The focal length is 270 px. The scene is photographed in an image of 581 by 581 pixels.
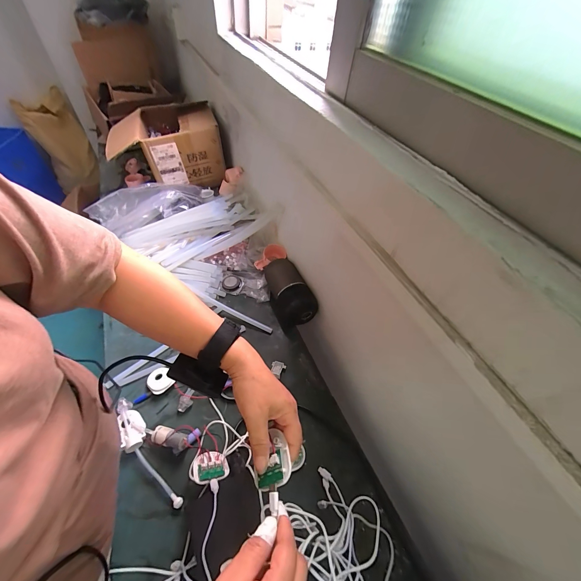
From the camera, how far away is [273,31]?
821 mm

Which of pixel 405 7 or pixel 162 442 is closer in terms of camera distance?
pixel 405 7

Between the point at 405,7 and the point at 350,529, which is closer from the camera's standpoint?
the point at 405,7

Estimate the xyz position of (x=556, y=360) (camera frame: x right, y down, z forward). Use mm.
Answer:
(215, 56, 222)

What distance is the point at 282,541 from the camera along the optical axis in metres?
0.246

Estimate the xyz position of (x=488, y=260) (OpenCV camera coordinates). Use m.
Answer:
(0.179, -0.027, 0.248)

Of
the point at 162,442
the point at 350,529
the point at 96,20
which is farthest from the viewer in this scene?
the point at 96,20

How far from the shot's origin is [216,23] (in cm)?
76.1

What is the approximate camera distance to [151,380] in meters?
0.540

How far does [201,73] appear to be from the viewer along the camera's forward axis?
0.986m

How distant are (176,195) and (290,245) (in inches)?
15.39

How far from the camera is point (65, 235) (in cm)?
24.4

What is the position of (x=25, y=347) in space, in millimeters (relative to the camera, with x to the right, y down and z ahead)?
(-190, 41, 196)

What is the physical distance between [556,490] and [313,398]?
1.157 feet

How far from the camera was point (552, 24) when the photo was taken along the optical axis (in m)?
0.344

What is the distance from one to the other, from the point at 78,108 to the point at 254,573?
6.264 ft

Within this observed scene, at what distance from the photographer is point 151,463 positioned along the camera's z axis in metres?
0.458

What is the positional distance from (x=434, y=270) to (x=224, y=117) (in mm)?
928

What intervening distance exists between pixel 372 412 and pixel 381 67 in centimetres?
56.0

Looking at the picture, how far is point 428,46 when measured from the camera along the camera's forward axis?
0.304 metres

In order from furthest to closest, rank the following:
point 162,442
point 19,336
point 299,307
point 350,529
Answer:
point 299,307 → point 162,442 → point 350,529 → point 19,336

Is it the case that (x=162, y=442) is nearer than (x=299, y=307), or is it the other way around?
(x=162, y=442)

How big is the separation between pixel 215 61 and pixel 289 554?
1.133 metres
